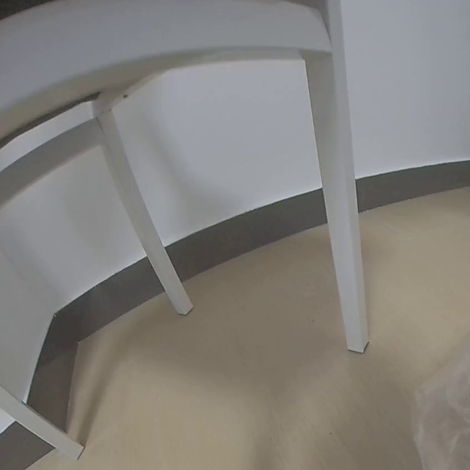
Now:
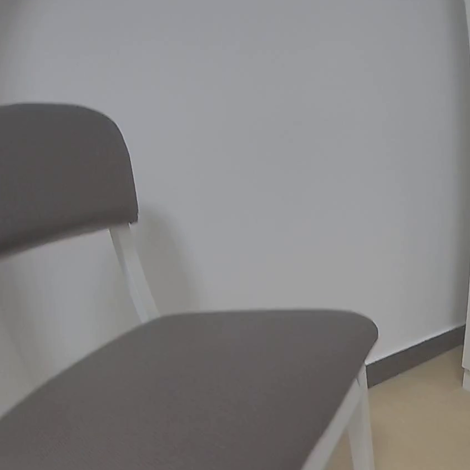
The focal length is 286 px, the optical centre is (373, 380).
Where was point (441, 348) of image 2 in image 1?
[463, 182]
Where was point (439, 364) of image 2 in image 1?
[458, 195]
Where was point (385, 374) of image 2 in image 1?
[391, 197]
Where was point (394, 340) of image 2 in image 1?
[405, 154]
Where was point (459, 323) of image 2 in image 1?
out of view
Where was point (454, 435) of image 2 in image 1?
out of view
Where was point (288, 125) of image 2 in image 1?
out of view
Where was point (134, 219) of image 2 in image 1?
out of view
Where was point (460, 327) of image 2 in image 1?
out of view
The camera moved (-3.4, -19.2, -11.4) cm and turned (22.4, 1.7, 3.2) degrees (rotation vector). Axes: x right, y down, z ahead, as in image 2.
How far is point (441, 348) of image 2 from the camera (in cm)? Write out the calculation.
Same point in image 1: (463, 182)
Lens distortion: too large to triangulate
Estimated depth ~ 113.2 cm
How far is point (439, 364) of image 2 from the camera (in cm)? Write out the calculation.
Same point in image 1: (458, 195)
Lens distortion: too large to triangulate
Estimated depth ~ 108.0 cm
